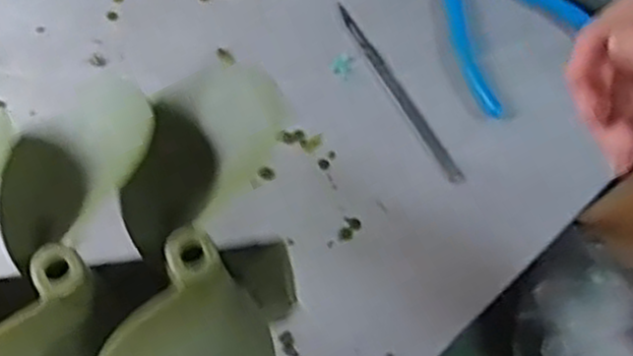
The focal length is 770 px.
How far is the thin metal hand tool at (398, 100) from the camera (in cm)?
48.4
